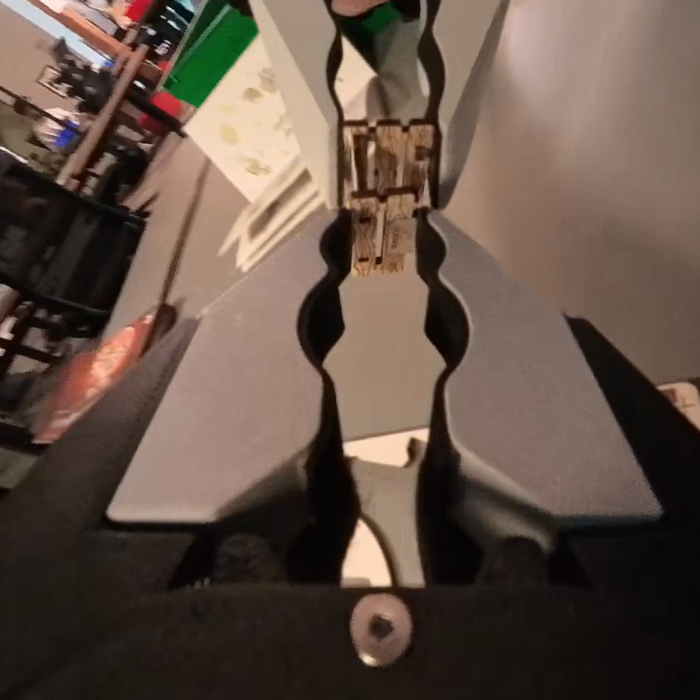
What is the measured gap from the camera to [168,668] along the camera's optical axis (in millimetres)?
54

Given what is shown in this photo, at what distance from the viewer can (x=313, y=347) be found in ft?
0.32

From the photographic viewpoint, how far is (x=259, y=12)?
13.4cm

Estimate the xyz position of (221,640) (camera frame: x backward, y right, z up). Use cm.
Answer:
(-5.5, -1.2, -2.6)

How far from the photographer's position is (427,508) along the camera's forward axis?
0.20 m

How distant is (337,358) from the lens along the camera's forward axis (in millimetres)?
283

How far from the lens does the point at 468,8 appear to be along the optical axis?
0.13 m

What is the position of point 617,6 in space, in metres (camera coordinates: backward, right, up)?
(-0.214, 0.125, 0.160)

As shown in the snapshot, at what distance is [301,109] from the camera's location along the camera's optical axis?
5.54 inches

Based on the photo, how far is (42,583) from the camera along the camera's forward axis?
2.53 inches

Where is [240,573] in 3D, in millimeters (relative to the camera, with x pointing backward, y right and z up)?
(-63, -11, -23)

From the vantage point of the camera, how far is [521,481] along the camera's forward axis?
0.07m
